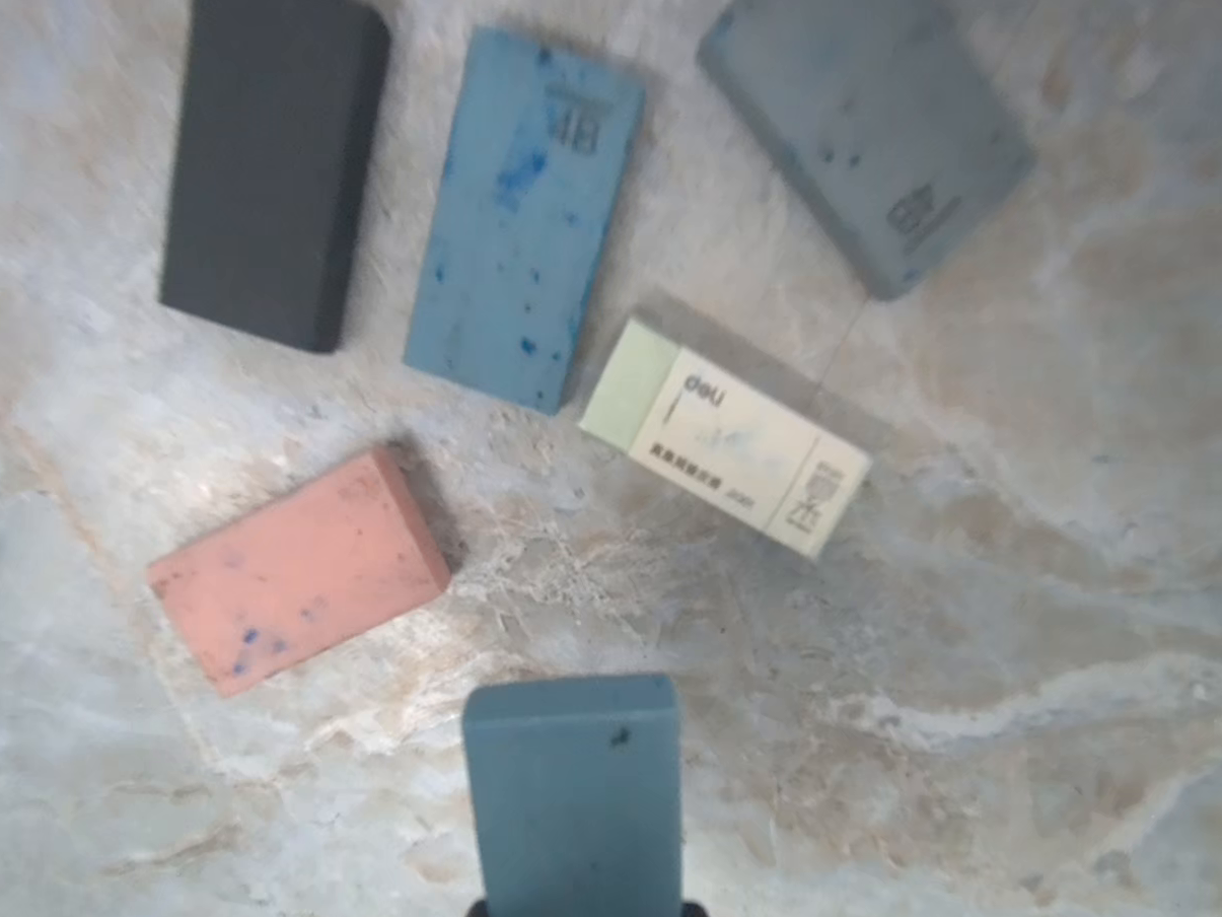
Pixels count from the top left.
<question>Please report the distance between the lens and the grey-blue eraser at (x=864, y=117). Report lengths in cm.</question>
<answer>Depth: 9.4 cm.</answer>
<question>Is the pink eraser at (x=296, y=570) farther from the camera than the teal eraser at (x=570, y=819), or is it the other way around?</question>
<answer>The pink eraser lies farther out.</answer>
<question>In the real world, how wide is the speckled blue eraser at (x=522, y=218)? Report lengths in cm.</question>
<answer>Somewhere near 2.5 cm.</answer>
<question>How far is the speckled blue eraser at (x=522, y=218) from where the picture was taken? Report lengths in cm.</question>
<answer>Around 9.8 cm.</answer>
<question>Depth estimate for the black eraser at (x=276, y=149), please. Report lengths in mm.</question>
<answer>About 96 mm.</answer>
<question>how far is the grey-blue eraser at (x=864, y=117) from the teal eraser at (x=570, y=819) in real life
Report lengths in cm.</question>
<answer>9.4 cm</answer>
